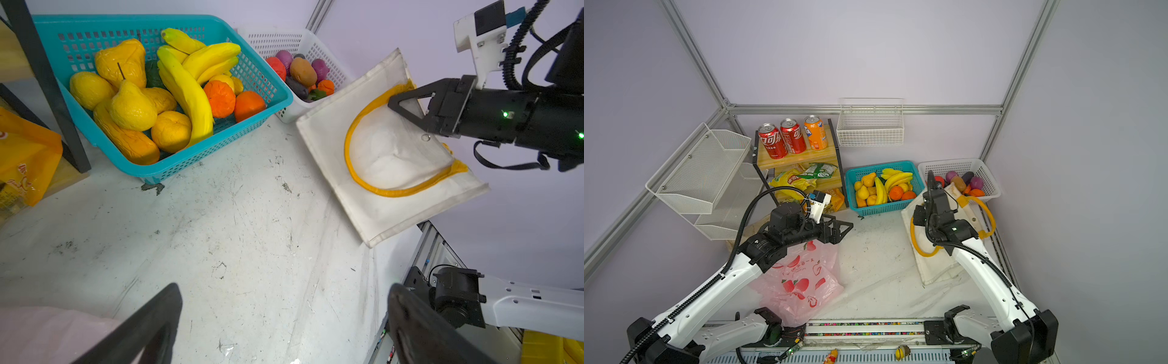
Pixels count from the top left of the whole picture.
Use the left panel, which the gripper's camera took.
- What's the distance from the claw tips to the white tote at <395, 214> (cm)?
- 39.1 cm
